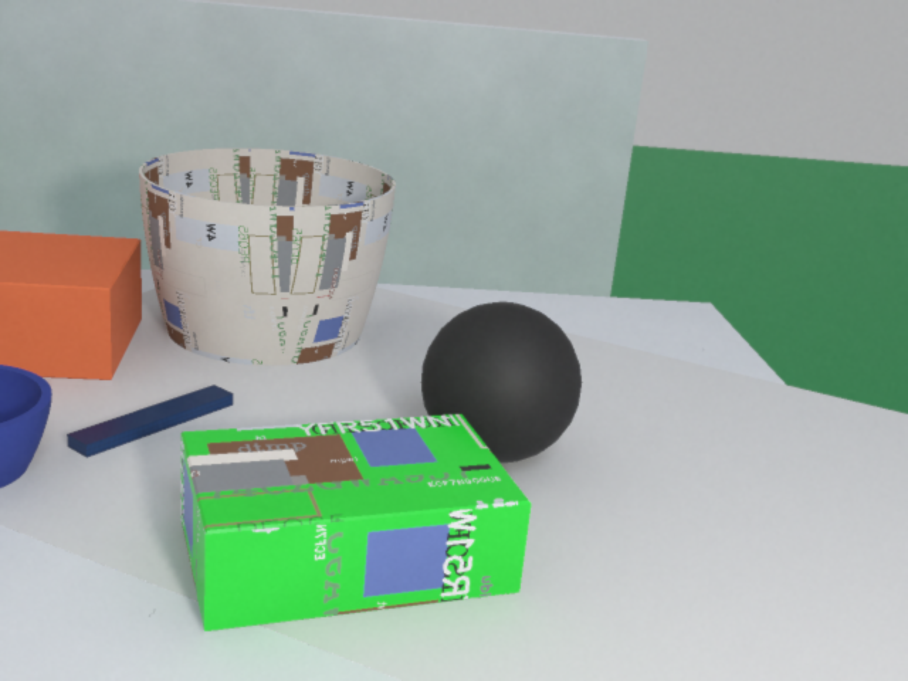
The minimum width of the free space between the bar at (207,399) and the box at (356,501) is 6.2 centimetres.
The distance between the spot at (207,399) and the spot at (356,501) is 15.4 centimetres.
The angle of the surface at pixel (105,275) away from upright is 89 degrees.
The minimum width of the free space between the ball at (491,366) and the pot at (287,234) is 7.9 centimetres.
